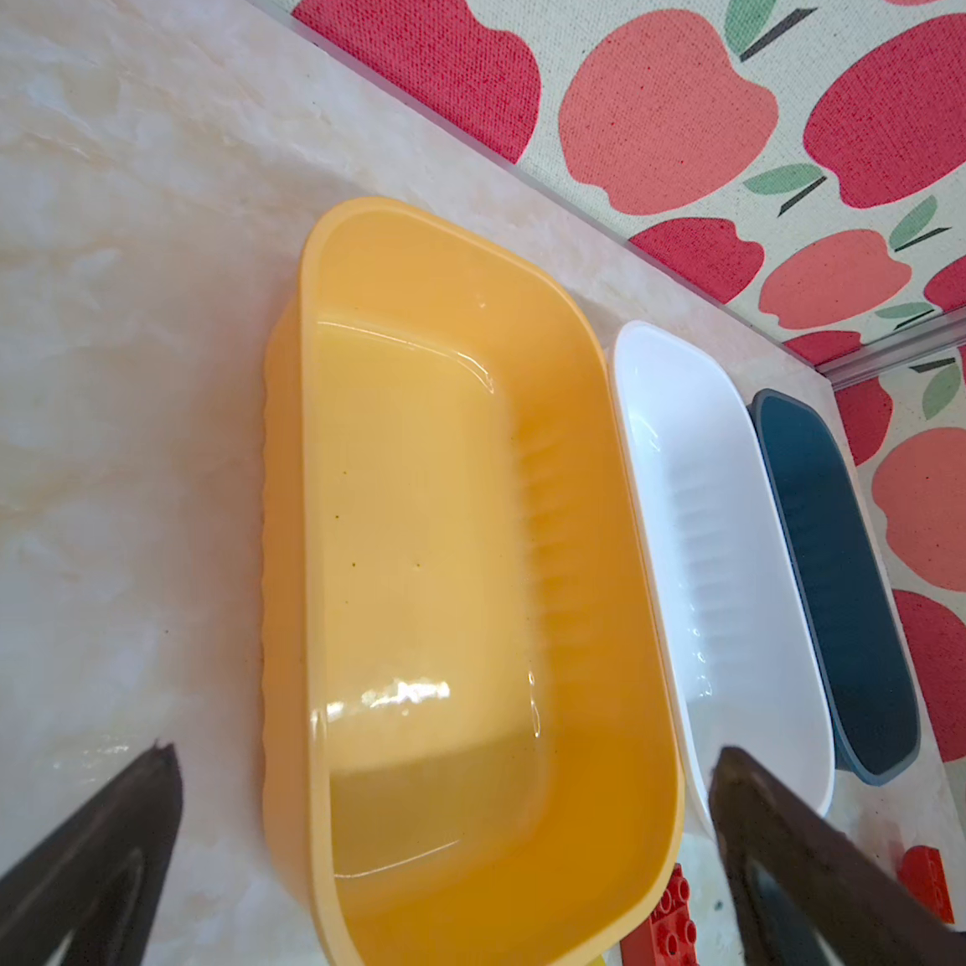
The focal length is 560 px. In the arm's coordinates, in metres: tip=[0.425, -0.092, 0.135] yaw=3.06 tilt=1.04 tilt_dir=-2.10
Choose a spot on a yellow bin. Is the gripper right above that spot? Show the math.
Yellow bin: at (475, 796)
Spot straight below the gripper: (293, 762)
Error right in the image ≈ 0.109 m
Error up in the image ≈ -0.018 m
Image right, in the arm's axes = (cos(yaw), sin(yaw)) = (cos(3.06), sin(3.06)) = (-0.997, 0.082)
Image up, in the arm's axes = (-sin(yaw), cos(yaw)) = (-0.082, -0.997)
Move = error right · image right + error up · image up = 0.109 · (-0.997, 0.082) + (-0.018) · (-0.082, -0.997) = (-0.107, 0.027) m
Target = tip + move = (0.425, -0.092) + (-0.107, 0.027) = (0.318, -0.065) m
Distance to move = √((-0.107)² + 0.027²) = 0.110 m
Lined up (within 0.02 m)? 0.110 ≥ 0.02, so no
